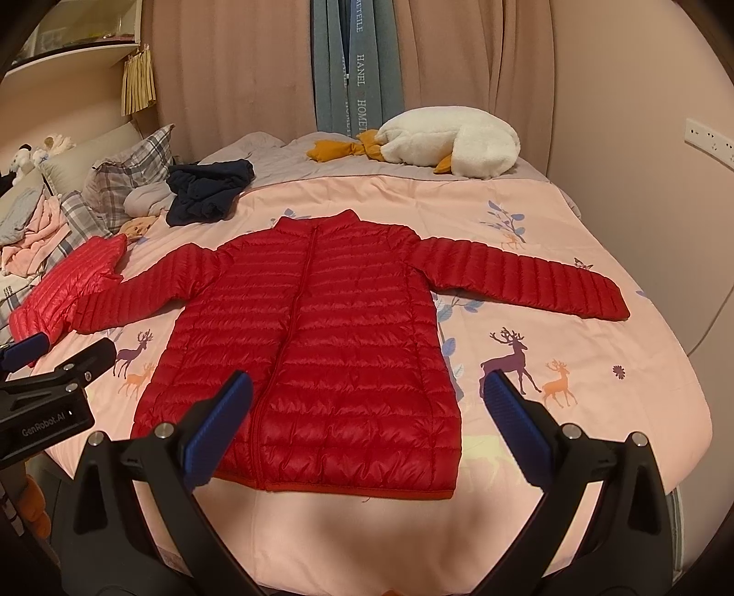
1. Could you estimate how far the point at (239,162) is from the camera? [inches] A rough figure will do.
30 inches
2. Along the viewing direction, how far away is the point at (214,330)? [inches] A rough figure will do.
14 inches
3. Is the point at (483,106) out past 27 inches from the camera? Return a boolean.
true
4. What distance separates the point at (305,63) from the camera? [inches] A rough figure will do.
40 inches
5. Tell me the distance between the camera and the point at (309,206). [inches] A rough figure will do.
30 inches
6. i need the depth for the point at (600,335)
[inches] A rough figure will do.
13 inches
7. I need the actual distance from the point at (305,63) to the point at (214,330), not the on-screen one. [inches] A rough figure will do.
53 inches
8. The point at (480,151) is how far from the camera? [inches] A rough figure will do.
28 inches
